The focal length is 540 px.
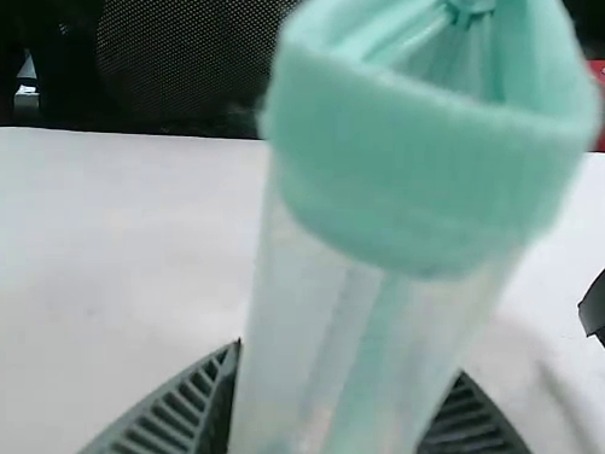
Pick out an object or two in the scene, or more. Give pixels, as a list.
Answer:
- pouch (423,150)

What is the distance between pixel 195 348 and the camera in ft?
0.878

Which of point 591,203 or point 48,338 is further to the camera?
point 591,203

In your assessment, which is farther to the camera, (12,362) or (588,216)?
(588,216)

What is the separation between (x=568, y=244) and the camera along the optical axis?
1.187ft

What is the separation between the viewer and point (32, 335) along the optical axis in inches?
10.39

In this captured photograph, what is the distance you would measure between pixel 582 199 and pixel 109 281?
0.325 metres

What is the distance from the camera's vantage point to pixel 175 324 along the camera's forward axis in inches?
10.92

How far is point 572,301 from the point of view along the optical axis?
1.065 feet

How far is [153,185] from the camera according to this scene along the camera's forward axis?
0.357 metres

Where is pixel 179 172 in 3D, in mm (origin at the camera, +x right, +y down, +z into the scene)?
(-84, -38, 370)

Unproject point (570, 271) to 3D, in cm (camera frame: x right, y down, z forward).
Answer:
(16.4, 2.7, 34.4)

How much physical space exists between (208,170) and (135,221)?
67 millimetres

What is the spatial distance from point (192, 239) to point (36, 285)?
89 millimetres

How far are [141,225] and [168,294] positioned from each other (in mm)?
58

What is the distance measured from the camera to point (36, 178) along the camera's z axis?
350 mm

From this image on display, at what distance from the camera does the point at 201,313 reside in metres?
0.284
